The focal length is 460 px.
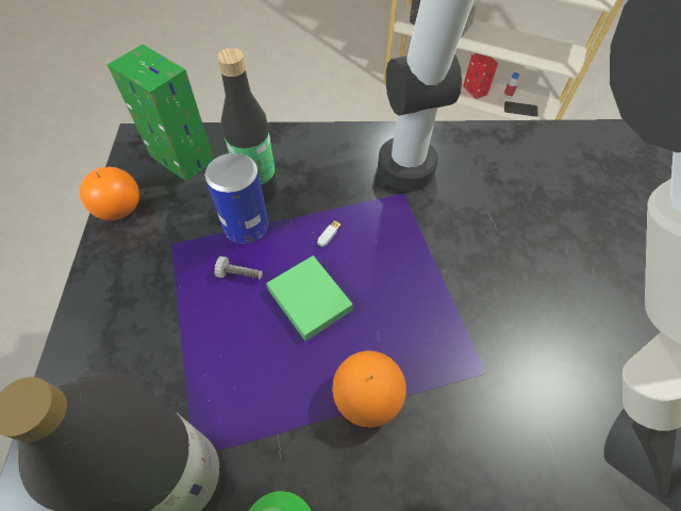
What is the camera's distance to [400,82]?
1.893 ft

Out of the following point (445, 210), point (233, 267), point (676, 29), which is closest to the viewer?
point (676, 29)

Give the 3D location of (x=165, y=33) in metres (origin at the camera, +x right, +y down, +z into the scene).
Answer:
(-0.888, -1.126, 2.324)

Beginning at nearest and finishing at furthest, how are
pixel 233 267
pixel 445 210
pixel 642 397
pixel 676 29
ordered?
pixel 676 29 < pixel 642 397 < pixel 233 267 < pixel 445 210

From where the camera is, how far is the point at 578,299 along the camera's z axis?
2.043ft

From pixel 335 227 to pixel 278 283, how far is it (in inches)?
5.04

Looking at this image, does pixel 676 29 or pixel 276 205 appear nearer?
pixel 676 29

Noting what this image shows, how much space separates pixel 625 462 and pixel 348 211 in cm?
47.0

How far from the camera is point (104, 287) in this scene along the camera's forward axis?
625 mm

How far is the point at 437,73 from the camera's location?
0.558 meters

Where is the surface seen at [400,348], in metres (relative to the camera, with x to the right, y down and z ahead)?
(0.076, 0.118, 0.582)

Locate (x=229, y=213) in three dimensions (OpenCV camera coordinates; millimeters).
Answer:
(-146, -55, 602)

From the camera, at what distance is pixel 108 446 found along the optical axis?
27.3 centimetres

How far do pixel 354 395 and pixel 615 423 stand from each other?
0.780 feet

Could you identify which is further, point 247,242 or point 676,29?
point 247,242

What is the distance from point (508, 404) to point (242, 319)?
346 millimetres

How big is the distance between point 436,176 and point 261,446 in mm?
477

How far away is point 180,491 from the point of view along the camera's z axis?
1.214 ft

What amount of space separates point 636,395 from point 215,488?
0.391 meters

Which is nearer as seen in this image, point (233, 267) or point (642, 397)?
point (642, 397)

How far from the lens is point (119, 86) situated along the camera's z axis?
63.7 cm

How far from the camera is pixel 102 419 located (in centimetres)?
27.2

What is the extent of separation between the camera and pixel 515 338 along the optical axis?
59.2 centimetres
